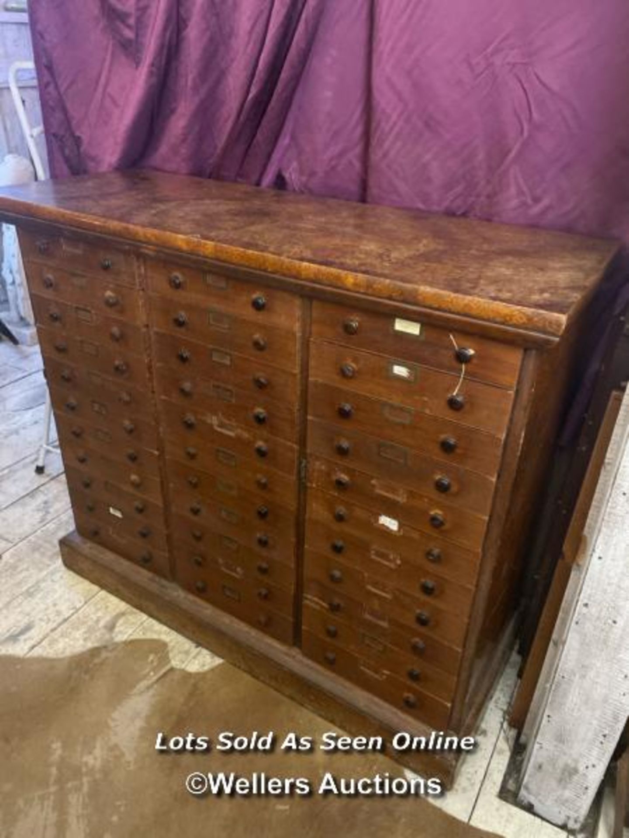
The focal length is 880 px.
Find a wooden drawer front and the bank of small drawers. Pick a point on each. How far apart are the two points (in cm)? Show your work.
Wooden drawer front: at (416, 342), depth ≈ 134.8 cm
Bank of small drawers: at (399, 499), depth ≈ 148.2 cm
Gap in the image plane ≈ 25.3 cm
Depth gap = 148.2 - 134.8 = 13.4 cm
Total distance = √(gap in the image plane² + depth gap²) = √(25.3² + 13.4²) = 28.6 cm
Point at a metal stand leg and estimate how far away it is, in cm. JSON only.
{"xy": [45, 437], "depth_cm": 253.5}
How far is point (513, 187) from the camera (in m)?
1.645
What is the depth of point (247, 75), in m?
1.851
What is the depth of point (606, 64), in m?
1.500
